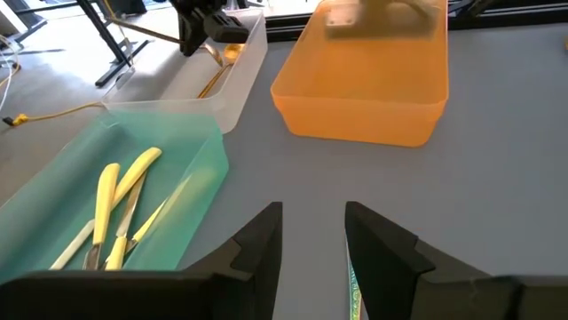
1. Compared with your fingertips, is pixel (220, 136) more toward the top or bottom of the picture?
top
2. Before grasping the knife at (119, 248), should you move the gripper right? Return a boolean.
false
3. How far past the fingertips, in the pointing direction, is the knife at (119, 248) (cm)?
14.8 cm
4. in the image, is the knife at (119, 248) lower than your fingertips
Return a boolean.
true
